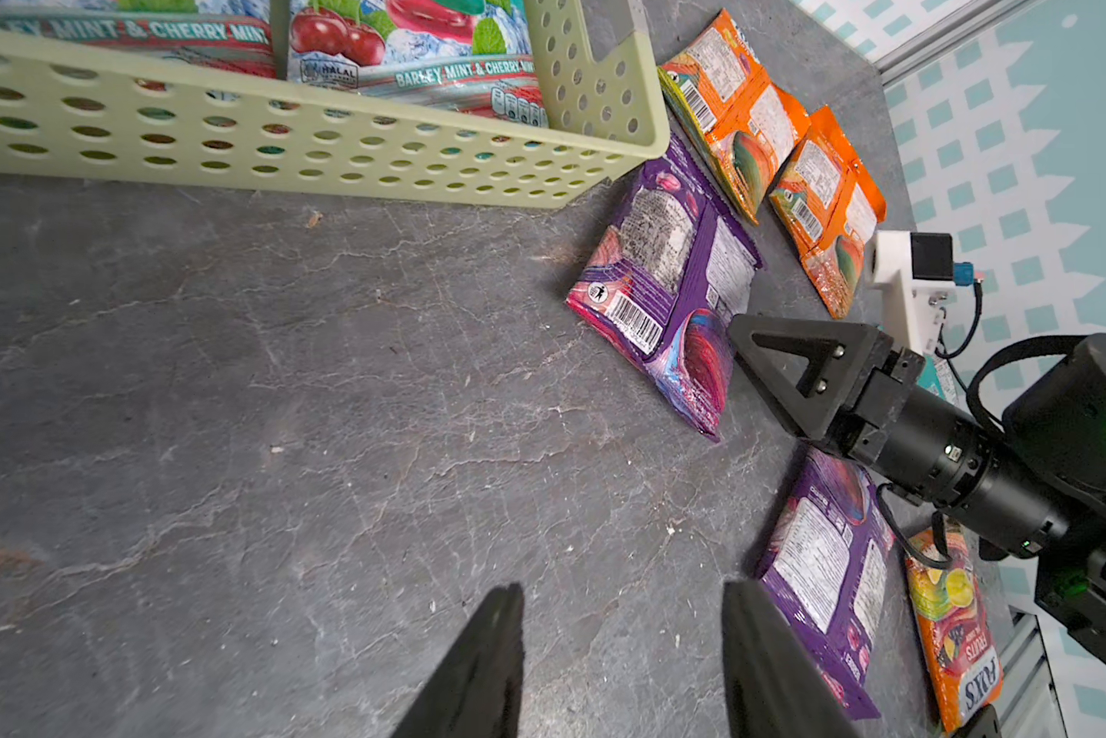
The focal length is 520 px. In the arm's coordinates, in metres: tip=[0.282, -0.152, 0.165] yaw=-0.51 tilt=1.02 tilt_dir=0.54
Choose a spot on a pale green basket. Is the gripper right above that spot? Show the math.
Pale green basket: pixel (47, 91)
Where the gripper would land: (377, 573)
Offset right in the picture: about -0.116 m
Offset up in the picture: about 0.113 m
Picture right, in the arm's axes = (cos(yaw), sin(yaw)) = (cos(-0.51), sin(-0.51)) = (0.873, -0.488)
Picture up, in the arm's axes = (-sin(yaw), cos(yaw)) = (0.488, 0.873)
Move = offset right * picture right + offset up * picture up = -0.116 * (0.873, -0.488) + 0.113 * (0.488, 0.873) = (-0.046, 0.155) m
Target = tip + move = (0.282, -0.152) + (-0.046, 0.155) = (0.236, 0.003) m
Distance to move = sqrt((-0.046)^2 + 0.155^2) = 0.162 m
Lined up (within 0.02 m)? 0.162 >= 0.02, so no
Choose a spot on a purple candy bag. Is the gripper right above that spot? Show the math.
Purple candy bag: pixel (821, 568)
Where the gripper would land: (377, 573)
Offset right in the picture: about 0.284 m
Offset up in the picture: about -0.006 m
Picture right, in the arm's axes = (cos(yaw), sin(yaw)) = (cos(-0.51), sin(-0.51)) = (0.873, -0.488)
Picture up, in the arm's axes = (-sin(yaw), cos(yaw)) = (0.488, 0.873)
Move = offset right * picture right + offset up * picture up = 0.284 * (0.873, -0.488) + (-0.006) * (0.488, 0.873) = (0.245, -0.144) m
Target = tip + move = (0.282, -0.152) + (0.245, -0.144) = (0.527, -0.296) m
Distance to move = sqrt(0.245^2 + (-0.144)^2) = 0.284 m
Lined up (within 0.02 m)? 0.284 >= 0.02, so no
